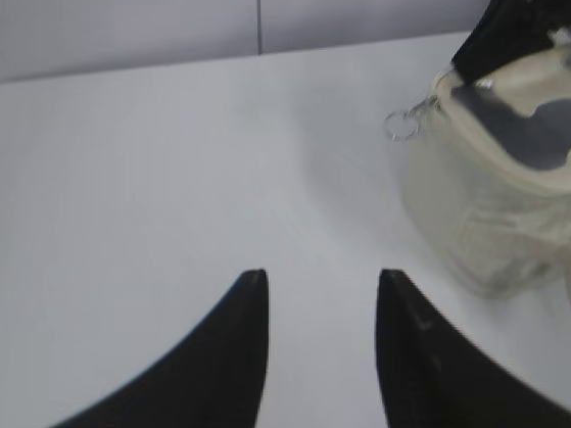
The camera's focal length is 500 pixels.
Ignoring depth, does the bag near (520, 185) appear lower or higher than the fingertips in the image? higher
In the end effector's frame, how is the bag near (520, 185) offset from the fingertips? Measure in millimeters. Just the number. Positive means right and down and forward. 141, 64, 221
